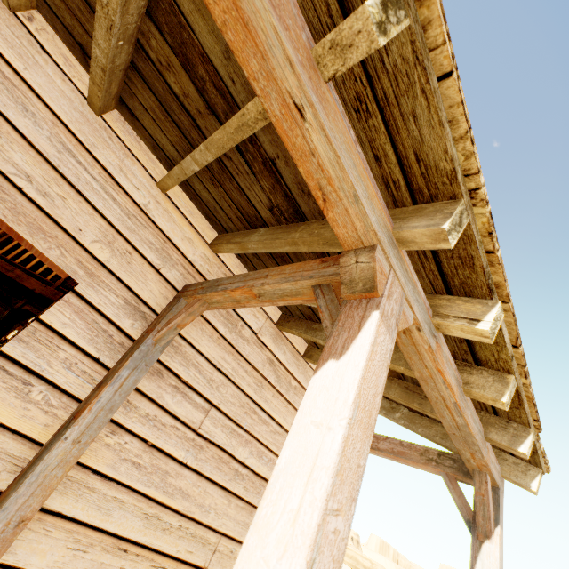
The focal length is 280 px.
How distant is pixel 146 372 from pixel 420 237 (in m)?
2.04

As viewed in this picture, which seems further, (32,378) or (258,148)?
(32,378)

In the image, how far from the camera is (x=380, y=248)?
44.4 inches

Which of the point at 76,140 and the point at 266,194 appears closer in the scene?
the point at 266,194

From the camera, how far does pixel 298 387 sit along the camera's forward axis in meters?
3.58

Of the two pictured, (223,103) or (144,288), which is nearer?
(223,103)

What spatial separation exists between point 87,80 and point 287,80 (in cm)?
225

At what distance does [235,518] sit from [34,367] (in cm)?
225

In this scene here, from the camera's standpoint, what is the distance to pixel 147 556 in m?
2.15

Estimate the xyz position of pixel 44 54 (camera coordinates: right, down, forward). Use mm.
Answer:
(-1692, -1617, 2002)

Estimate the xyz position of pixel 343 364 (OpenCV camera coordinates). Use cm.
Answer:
(20, 27, 94)

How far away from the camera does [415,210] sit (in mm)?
1219

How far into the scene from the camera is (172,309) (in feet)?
7.60

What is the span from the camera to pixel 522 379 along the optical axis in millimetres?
1708

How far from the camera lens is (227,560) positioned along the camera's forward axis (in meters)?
2.62

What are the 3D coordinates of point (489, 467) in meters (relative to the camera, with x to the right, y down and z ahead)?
(1.52, 1.35, 2.11)

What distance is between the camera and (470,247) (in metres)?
1.23

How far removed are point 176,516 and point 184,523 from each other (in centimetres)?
11

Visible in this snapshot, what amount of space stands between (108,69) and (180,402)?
241cm

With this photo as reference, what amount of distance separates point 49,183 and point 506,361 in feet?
10.2

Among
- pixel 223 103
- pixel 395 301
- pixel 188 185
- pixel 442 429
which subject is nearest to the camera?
pixel 395 301

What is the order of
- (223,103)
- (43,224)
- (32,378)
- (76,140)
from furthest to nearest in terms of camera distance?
(76,140), (43,224), (32,378), (223,103)

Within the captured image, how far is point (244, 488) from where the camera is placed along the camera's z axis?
112 inches
